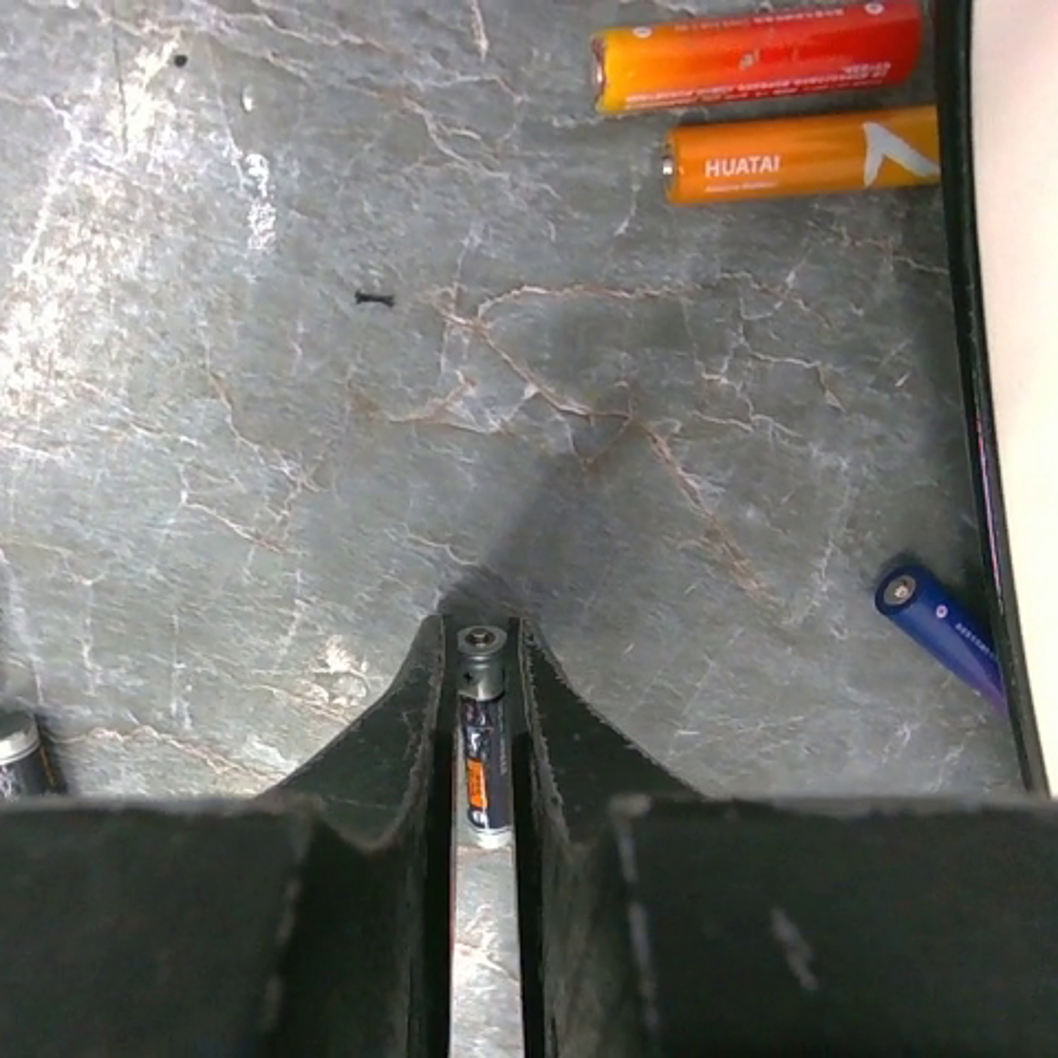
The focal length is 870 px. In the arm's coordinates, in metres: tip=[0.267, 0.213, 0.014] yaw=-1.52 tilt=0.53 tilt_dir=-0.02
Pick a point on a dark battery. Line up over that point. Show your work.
Dark battery: at (481, 644)
Where the gripper would land: (481, 635)
Offset right in the image ≈ 0.000 m
Offset up in the image ≈ 0.000 m
Image right, in the arm's axes = (cos(yaw), sin(yaw)) = (cos(-1.52), sin(-1.52)) = (0.051, -0.999)
Image up, in the arm's axes = (-sin(yaw), cos(yaw)) = (0.999, 0.051)
Move = offset right × image right + offset up × image up = 0.000 × (0.051, -0.999) + 0.000 × (0.999, 0.051) = (0.000, 0.000) m
Target = tip + move = (0.267, 0.213) + (0.000, 0.000) = (0.267, 0.213) m
Length of the move = √(0.000² + 0.000²) = 0.000 m
Lined up to begin with (within 0.02 m)? 0.000 < 0.02, so yes
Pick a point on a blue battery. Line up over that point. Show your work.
Blue battery: at (911, 596)
Where the gripper would land: (481, 635)
Offset right in the image ≈ 0.073 m
Offset up in the image ≈ 0.007 m
Image right, in the arm's axes = (cos(yaw), sin(yaw)) = (cos(-1.52), sin(-1.52)) = (0.051, -0.999)
Image up, in the arm's axes = (-sin(yaw), cos(yaw)) = (0.999, 0.051)
Move = offset right × image right + offset up × image up = 0.073 × (0.051, -0.999) + 0.007 × (0.999, 0.051) = (0.011, -0.073) m
Target = tip + move = (0.267, 0.213) + (0.011, -0.073) = (0.278, 0.140) m
Length of the move = √(0.011² + (-0.073)²) = 0.074 m
Lined up to begin with (within 0.02 m)? 0.074 ≥ 0.02, so no
